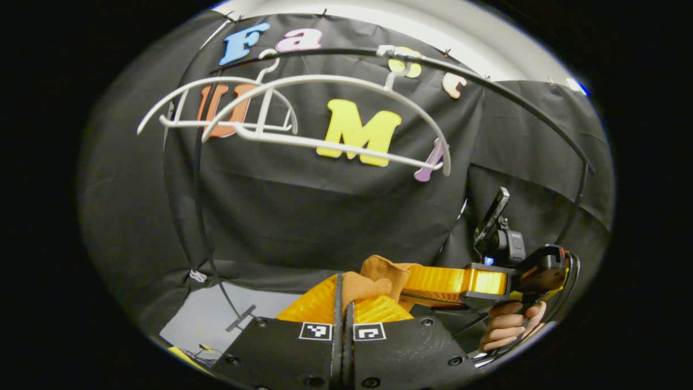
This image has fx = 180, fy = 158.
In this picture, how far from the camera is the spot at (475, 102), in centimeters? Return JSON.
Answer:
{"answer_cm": 67}
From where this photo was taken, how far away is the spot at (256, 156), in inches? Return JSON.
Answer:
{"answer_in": 26}
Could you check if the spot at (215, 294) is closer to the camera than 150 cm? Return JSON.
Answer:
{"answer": true}
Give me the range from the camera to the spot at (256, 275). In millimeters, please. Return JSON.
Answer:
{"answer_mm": 909}
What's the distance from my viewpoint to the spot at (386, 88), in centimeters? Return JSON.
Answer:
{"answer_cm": 18}
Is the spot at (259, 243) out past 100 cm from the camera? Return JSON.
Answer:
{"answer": false}
